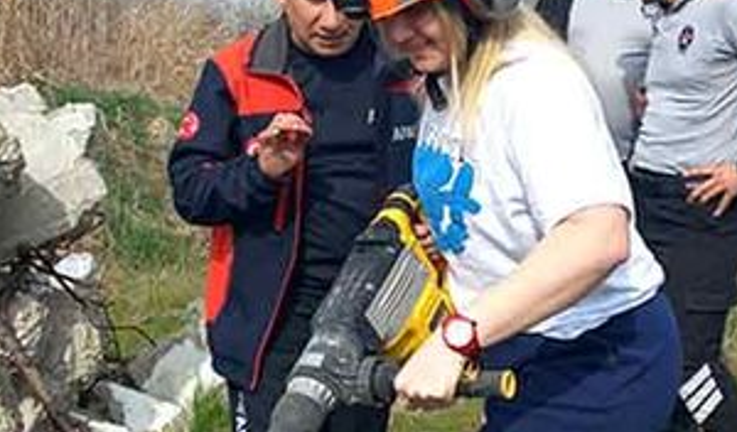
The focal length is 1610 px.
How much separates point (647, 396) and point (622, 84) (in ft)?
7.59

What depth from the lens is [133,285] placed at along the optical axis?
8578 mm

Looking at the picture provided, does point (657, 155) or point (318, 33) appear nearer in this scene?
point (318, 33)

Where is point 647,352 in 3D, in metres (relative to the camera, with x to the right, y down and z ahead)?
(0.52, 0.26, 3.01)

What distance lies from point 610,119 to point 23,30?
934 cm

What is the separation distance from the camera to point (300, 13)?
361 cm

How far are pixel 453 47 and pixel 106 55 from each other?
1190 centimetres

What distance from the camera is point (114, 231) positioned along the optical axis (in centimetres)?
953

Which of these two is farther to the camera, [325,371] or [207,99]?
[207,99]

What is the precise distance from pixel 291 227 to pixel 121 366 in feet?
8.14

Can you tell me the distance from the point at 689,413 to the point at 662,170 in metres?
0.84

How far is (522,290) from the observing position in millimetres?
2598

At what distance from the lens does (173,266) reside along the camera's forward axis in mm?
9234

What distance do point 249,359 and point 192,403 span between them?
2.07 metres

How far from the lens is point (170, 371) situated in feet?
19.7

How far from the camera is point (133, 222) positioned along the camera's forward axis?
9.85m

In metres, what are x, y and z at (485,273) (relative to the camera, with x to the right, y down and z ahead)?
(0.21, 0.10, 2.92)

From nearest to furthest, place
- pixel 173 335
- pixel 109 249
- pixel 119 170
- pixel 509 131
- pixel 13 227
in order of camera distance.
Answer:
pixel 509 131
pixel 13 227
pixel 173 335
pixel 109 249
pixel 119 170

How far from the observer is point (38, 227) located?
489 cm

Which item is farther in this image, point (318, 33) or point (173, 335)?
point (173, 335)

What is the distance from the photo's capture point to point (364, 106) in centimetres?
375

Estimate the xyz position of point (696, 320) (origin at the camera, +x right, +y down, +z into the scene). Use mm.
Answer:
(989, 315, 4860)

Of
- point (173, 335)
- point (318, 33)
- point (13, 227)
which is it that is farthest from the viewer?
point (173, 335)
